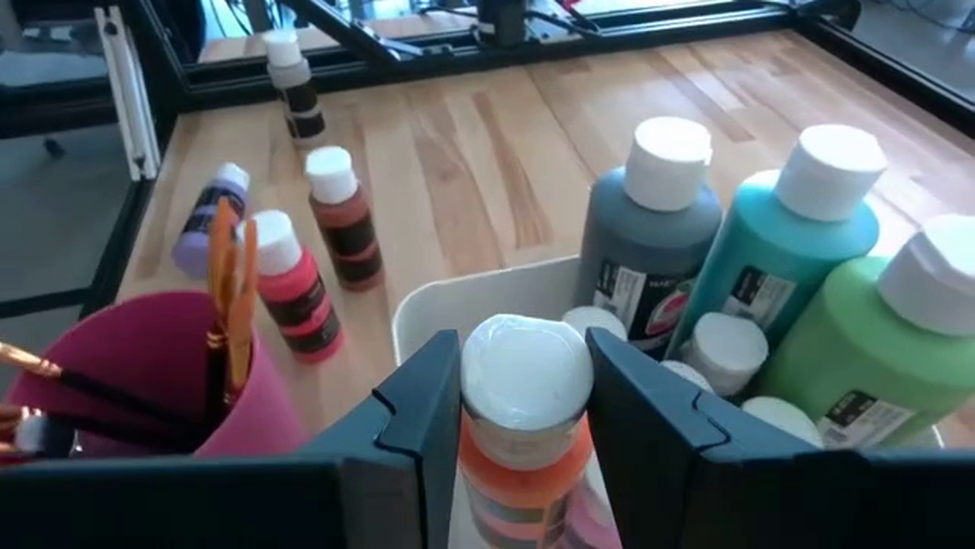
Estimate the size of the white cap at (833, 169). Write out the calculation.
Physical size ≈ 3.4 cm
Edges: (808, 217), (855, 128)
Size in the image = √((855 − 808)² + (217 − 128)²) = 101 px
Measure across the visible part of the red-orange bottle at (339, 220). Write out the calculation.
Physical size ≈ 3.2 cm
Edges: (319, 228), (368, 209)
Size in the image = √((368 − 319)² + (228 − 209)²) = 53 px
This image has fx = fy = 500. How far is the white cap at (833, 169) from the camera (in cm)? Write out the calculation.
Distance from the camera = focal length × physical size / size in the image = 500 × 3.4 / 101 = 16.8 cm
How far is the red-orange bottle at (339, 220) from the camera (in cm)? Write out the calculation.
Distance from the camera = focal length × physical size / size in the image = 500 × 3.2 / 53 = 30.2 cm
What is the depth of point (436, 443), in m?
0.071
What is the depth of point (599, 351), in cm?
9.4
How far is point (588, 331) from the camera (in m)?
0.105
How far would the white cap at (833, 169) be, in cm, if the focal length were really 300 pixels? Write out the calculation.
Distance from the camera = focal length × physical size / size in the image = 300 × 3.4 / 101 = 10.1 cm
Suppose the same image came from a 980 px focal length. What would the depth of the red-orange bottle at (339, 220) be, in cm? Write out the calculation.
Distance from the camera = focal length × physical size / size in the image = 980 × 3.2 / 53 = 59.2 cm
